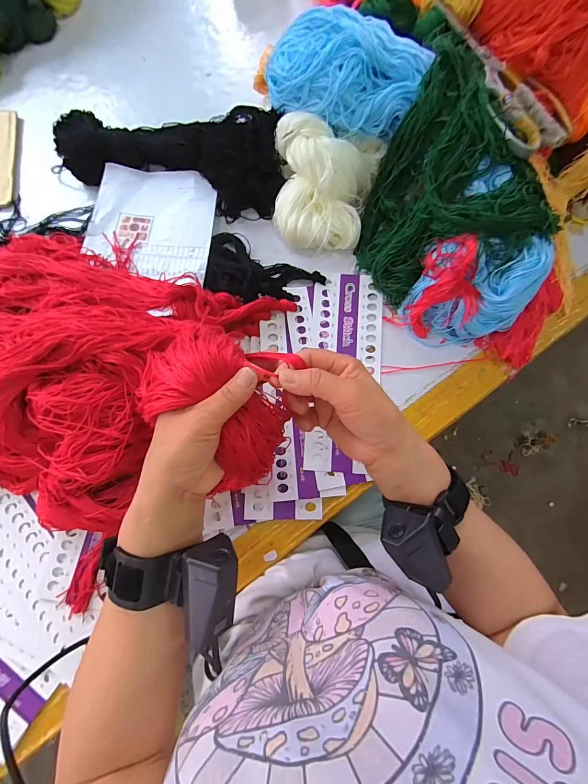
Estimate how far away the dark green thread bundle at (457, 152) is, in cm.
38.6
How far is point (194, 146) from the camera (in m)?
0.397
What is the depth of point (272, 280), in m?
0.398
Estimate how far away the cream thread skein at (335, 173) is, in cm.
40.5
